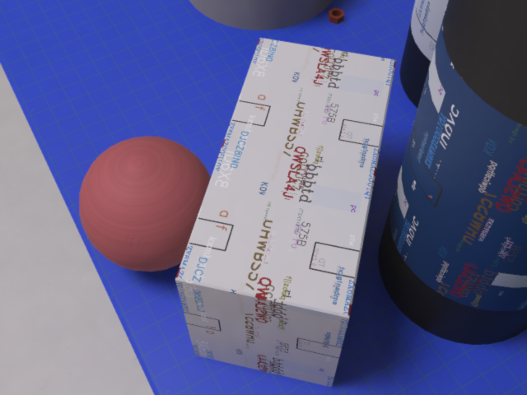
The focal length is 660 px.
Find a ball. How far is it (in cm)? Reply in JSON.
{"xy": [143, 202], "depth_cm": 29.4}
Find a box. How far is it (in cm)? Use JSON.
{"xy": [287, 212], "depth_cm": 26.6}
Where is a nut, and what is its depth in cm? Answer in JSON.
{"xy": [338, 17], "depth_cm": 44.2}
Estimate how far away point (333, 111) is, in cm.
29.6
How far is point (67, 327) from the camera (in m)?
1.155
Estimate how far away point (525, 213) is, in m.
0.225
